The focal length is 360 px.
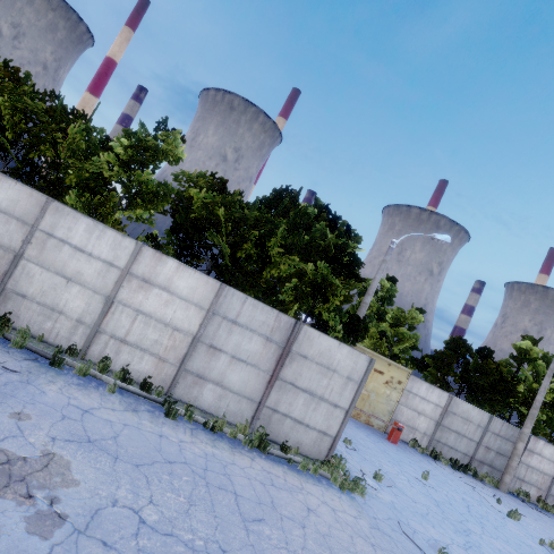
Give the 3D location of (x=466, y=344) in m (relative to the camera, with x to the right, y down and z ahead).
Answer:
(13.41, 4.79, 27.22)

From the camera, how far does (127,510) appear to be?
18.8ft

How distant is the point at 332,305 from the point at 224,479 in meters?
7.40

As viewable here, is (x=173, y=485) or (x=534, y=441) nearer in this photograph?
(x=173, y=485)

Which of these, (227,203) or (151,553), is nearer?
(151,553)

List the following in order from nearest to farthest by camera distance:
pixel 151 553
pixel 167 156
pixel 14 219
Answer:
1. pixel 151 553
2. pixel 14 219
3. pixel 167 156

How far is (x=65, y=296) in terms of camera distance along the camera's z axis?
9.98 metres

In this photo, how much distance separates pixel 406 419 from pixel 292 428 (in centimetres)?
1328

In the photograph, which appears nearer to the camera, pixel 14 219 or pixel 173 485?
pixel 173 485

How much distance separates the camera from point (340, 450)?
1450cm

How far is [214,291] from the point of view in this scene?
10997mm

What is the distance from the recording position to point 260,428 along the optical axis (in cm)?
1151

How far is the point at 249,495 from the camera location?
8.01m

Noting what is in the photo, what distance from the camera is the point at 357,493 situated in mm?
11093

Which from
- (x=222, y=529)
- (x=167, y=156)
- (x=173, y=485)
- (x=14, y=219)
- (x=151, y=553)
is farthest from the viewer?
(x=167, y=156)

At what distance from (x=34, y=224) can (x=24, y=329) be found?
291cm

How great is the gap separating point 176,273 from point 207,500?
5.93m

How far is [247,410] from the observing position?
11.4m

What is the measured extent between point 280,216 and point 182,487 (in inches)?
521

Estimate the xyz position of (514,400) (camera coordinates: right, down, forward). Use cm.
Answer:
(1675, 869, 2744)

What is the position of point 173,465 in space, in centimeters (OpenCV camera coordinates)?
(-216, 389, 759)

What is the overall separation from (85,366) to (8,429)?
10.8 ft

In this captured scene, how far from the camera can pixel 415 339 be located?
3152cm
